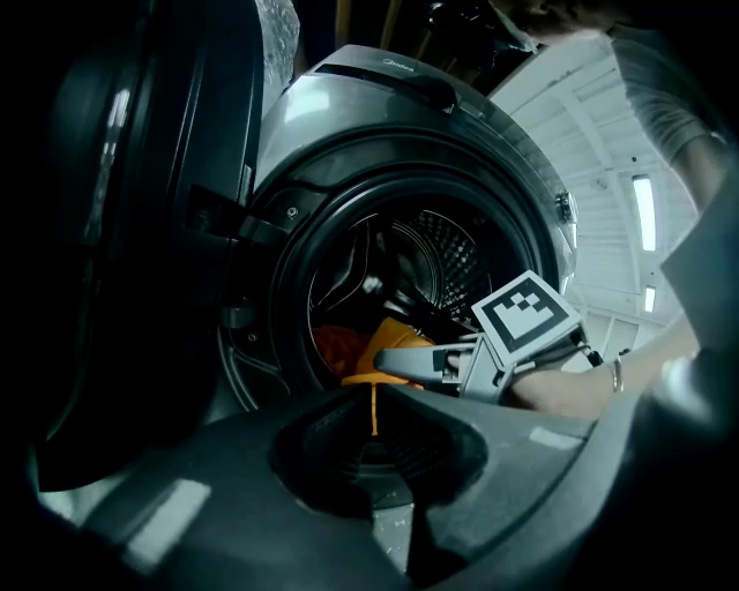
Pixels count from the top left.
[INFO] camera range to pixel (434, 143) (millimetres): 149
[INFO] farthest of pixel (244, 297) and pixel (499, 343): pixel (244, 297)
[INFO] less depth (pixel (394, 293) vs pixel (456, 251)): pixel (456, 251)
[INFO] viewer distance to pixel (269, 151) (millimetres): 124
